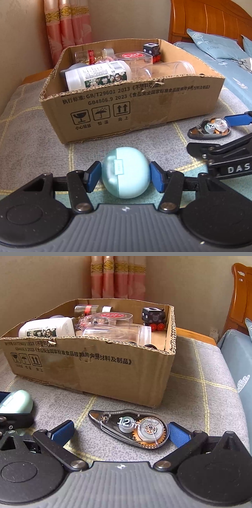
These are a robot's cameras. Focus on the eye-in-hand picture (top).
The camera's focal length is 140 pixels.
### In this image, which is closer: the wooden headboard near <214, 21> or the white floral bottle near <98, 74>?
The white floral bottle

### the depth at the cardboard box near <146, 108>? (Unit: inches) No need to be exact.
7 in

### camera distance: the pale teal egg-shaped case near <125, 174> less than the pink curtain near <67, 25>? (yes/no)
Yes

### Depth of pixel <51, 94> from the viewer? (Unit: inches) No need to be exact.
6 in

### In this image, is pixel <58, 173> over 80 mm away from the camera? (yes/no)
Yes

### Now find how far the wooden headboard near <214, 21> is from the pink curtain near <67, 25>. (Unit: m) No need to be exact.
1.36 m

